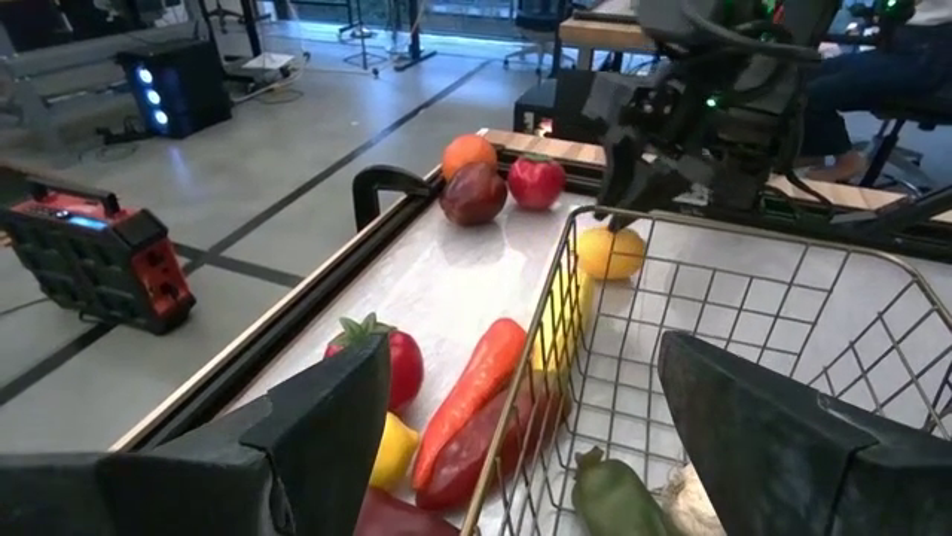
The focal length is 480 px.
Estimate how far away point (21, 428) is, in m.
1.294
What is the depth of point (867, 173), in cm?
212.9
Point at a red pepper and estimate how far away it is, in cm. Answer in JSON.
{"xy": [475, 389], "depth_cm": 33.8}
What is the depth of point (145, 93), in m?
2.853
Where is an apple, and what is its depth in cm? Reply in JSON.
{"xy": [537, 180], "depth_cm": 56.9}
